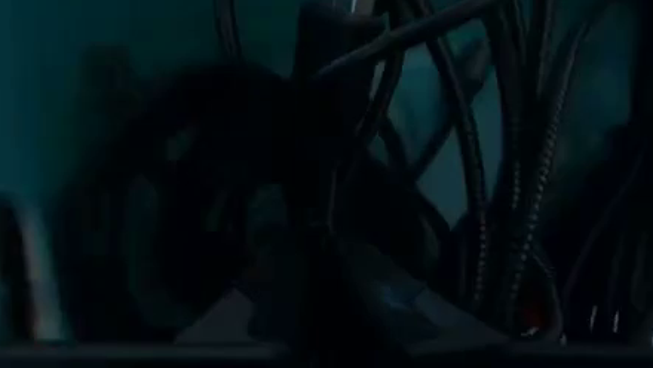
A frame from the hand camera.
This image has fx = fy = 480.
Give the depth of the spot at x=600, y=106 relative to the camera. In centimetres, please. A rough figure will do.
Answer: 19cm
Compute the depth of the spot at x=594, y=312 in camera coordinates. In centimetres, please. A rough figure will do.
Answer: 16cm
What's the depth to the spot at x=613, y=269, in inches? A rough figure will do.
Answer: 7in
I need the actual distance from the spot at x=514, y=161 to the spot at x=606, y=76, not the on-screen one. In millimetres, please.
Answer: 86mm
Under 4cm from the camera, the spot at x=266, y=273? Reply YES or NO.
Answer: NO
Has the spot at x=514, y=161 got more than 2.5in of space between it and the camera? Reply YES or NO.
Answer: YES
